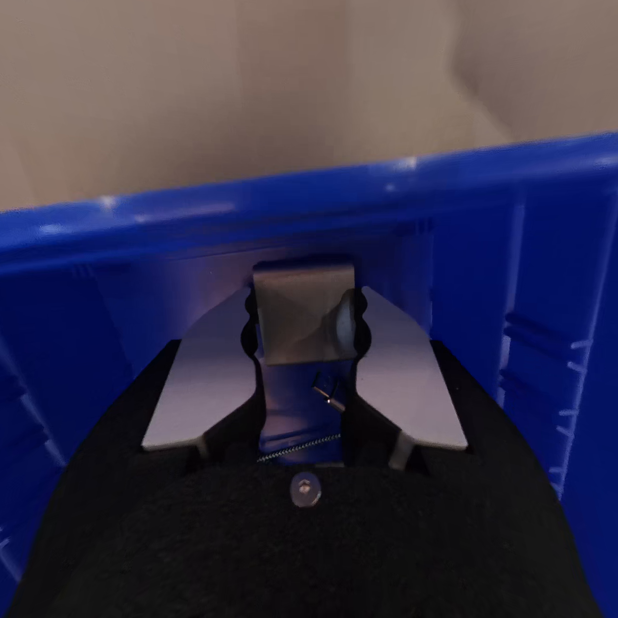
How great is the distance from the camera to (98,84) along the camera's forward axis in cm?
11.9

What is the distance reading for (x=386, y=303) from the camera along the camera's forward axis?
11.1cm

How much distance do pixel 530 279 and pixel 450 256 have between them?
4.0 cm

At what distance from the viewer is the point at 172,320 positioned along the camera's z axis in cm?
15.0

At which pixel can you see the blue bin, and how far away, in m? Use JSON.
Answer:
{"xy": [100, 301], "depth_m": 0.144}

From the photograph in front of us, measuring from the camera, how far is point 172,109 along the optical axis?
12.2 cm

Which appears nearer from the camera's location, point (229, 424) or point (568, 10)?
point (229, 424)

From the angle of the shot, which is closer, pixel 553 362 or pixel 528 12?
pixel 553 362

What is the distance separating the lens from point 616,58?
0.12 meters

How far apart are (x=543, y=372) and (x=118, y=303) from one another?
19.7 cm

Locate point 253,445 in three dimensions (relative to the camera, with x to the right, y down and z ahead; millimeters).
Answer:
(-36, 88, 168)

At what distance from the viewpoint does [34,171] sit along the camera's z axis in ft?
0.42

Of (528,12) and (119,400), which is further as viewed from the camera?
(528,12)

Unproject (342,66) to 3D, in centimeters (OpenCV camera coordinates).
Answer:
(1.5, -11.0, 11.8)

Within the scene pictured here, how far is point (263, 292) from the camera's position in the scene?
129mm

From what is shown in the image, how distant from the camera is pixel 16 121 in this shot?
4.84 inches

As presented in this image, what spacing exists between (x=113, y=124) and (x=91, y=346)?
11.1 cm

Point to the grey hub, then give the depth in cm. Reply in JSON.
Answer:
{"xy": [301, 321], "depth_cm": 13.4}

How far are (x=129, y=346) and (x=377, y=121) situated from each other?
0.18 meters
